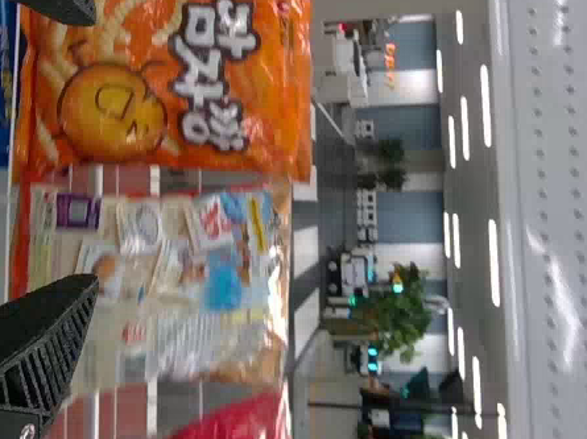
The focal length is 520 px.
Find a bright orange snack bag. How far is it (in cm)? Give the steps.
Pixel: (190, 77)
Opposite edges: (23, 80), (311, 83)
Apparent size = sqrt((311 - 23)^2 + (83 - 80)^2) = 288 px
Physical size: about 21.4 cm
Distance from the camera = focal length * physical size / apparent size = 520 * 21.4 / 288 = 38.6 cm
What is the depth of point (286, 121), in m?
0.405
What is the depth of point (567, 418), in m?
0.375
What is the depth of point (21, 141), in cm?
36.7
